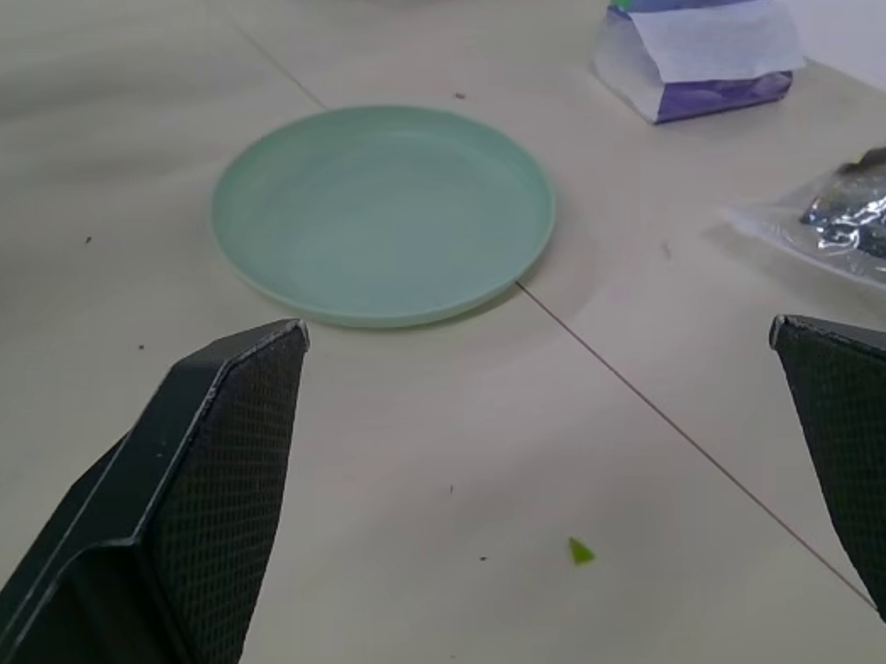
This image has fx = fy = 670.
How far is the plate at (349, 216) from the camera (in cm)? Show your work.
Physical span: about 19.8 cm
Opposite edges: (212, 216), (553, 216)
Apparent span = 553 - 212 = 341 px
Distance = focal length * physical span / apparent span = 670 * 19.8 / 341 = 38.9 cm
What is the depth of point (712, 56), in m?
0.490
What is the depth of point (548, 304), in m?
0.365
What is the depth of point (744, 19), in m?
0.499
